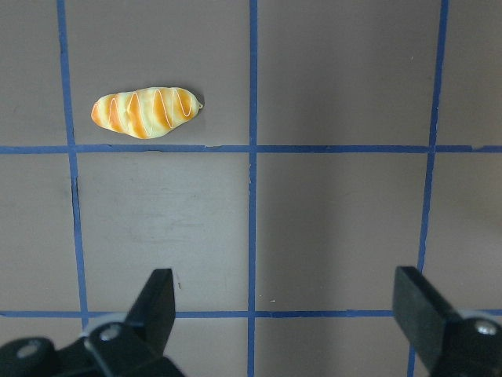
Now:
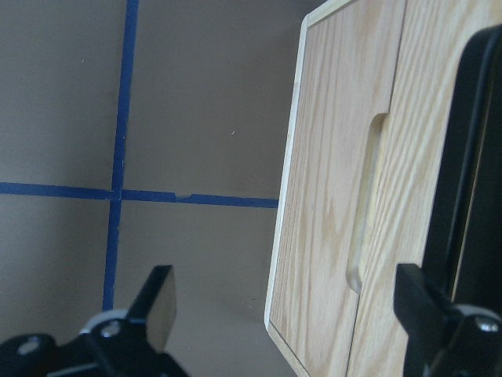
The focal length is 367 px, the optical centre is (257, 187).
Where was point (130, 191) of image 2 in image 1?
[441, 146]
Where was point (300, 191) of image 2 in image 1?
out of view
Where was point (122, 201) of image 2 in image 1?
[436, 153]
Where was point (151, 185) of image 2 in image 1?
[455, 141]
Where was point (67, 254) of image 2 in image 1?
[399, 192]
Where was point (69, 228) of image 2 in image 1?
[401, 174]
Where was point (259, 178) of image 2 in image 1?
out of view
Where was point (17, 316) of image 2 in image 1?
[368, 234]
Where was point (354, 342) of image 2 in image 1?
out of view
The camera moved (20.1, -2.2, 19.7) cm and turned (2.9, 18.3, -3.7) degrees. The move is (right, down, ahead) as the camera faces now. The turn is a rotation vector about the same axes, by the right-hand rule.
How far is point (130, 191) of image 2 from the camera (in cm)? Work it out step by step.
Same point in image 1: (441, 146)
Lens distortion: small
Corrected for the turn = (441, 146) rotated by (-2.9, -18.3, 3.7) degrees = (312, 175)
Shift in x = 312 - 130 = 182 px
Pixels from centre = 312 - 257 = 55 px
Depth = (focal length × move right - pixels from centre × move ahead) / shift = (367 × 20.1 - 55 × 19.7) / 182 = (7376.7 - 1083.5) / 182 = 6293.2 / 182 = 34.6 cm
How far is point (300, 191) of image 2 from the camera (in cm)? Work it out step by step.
Same point in image 1: out of view, so can't triangulate
Depth ≈ 34.7 cm
